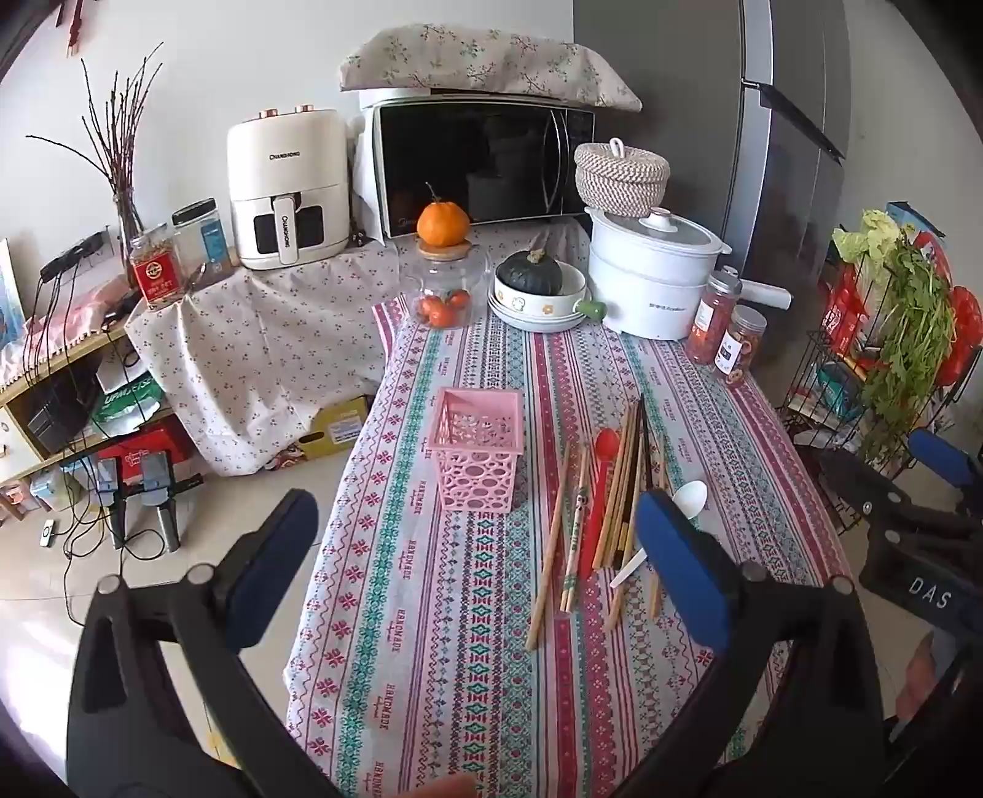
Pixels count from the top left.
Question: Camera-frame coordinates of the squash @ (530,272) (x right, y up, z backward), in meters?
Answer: [0.084, 0.172, -0.551]

